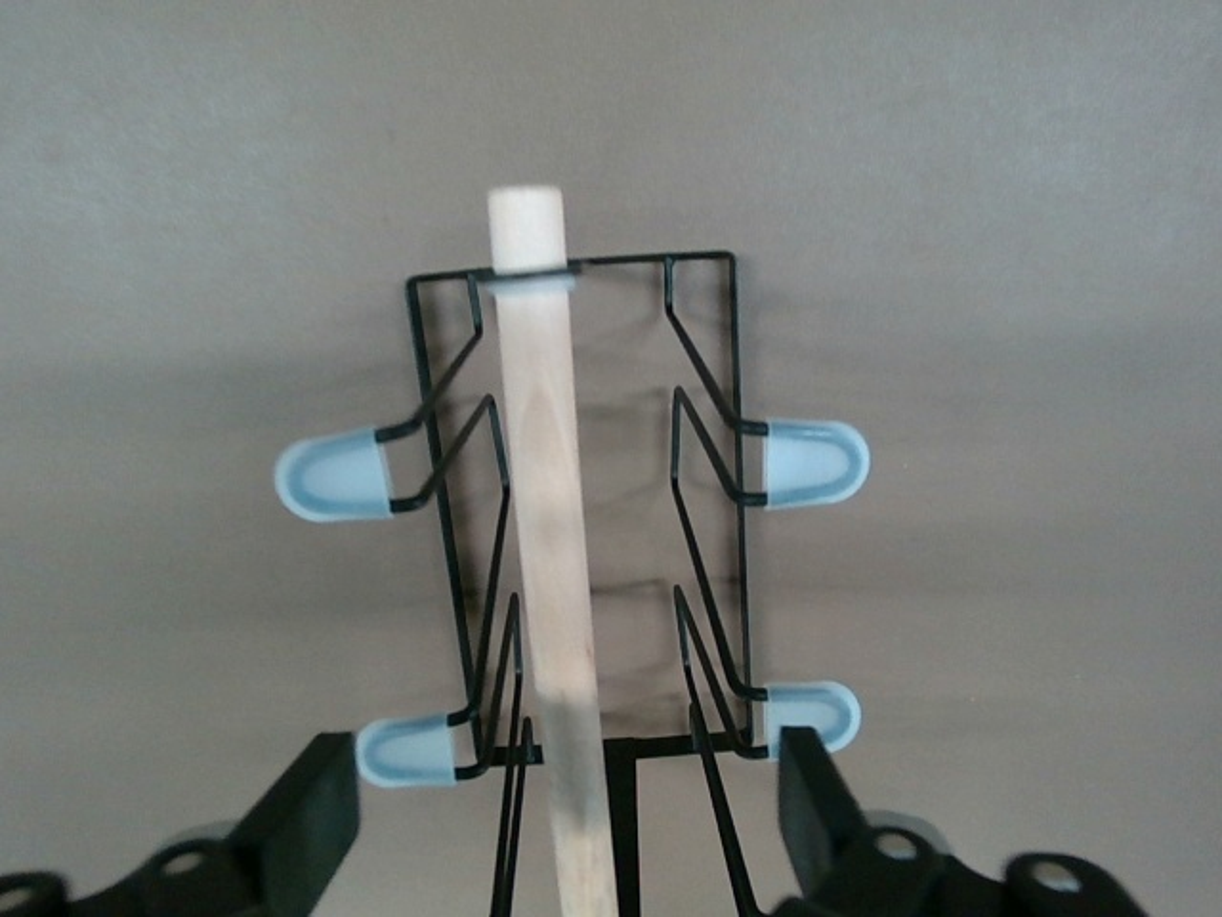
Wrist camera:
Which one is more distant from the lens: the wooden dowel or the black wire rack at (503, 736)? black wire rack
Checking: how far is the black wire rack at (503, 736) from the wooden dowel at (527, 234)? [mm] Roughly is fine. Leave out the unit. 285
